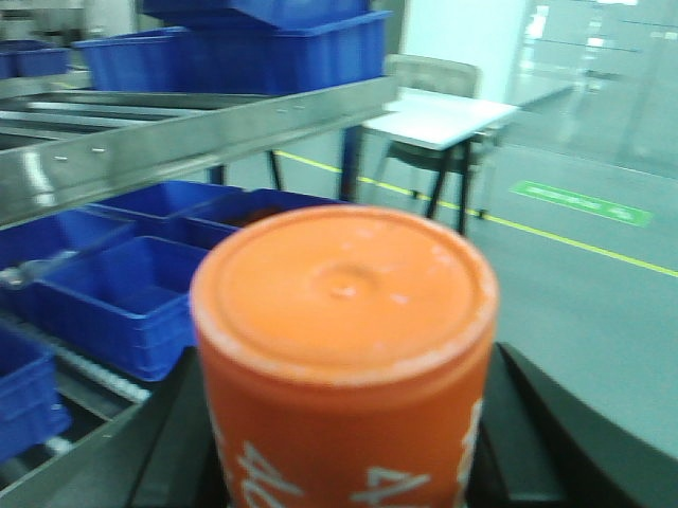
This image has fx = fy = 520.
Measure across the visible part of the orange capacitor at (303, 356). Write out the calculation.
Real size: about 4.4 cm
Opposite edges: (199, 356), (489, 356)
Size in pixels = 489 - 199 = 290 px
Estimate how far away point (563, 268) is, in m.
3.335
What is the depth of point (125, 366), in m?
1.203
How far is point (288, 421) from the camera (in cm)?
7.2
